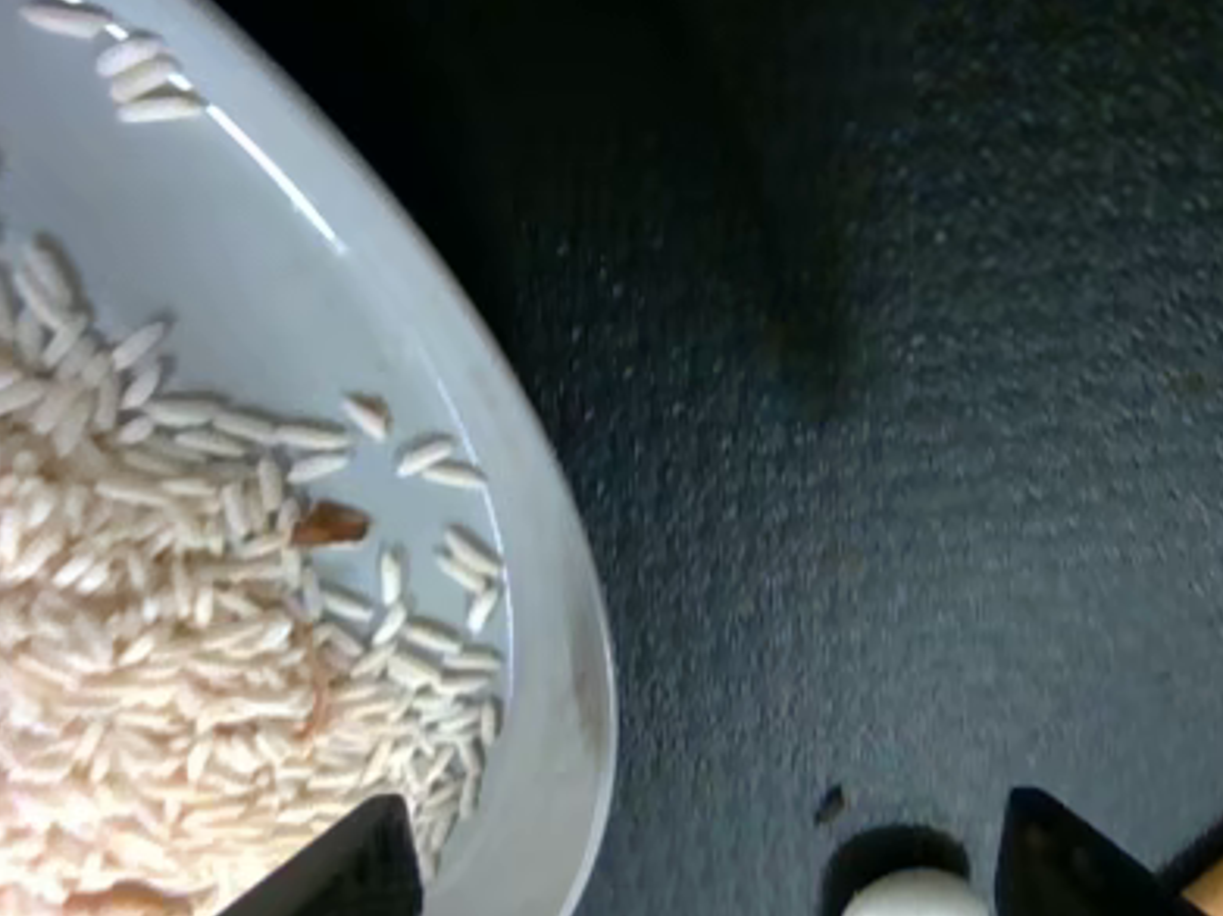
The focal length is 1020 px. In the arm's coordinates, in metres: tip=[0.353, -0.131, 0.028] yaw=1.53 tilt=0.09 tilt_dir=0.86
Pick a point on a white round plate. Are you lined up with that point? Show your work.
White round plate: pixel (223, 217)
Going straight down, the gripper lands at: (689, 627)
Gap right in the image ~ -0.042 m
Gap up in the image ~ 0.051 m
Image right, in the arm's axes = (cos(yaw), sin(yaw)) = (cos(1.53), sin(1.53)) = (0.041, 0.999)
Image up, in the arm's axes = (-sin(yaw), cos(yaw)) = (-0.999, 0.041)
Move = gap right * image right + gap up * image up = -0.042 * (0.041, 0.999) + 0.051 * (-0.999, 0.041) = (-0.053, -0.040) m
New position = tip + move = (0.353, -0.131) + (-0.053, -0.040) = (0.300, -0.171) m
Distance to move = sqrt((-0.053)**2 + (-0.040)**2) = 0.066 m
Lined up (within 0.02 m)? 0.066 >= 0.02, so no
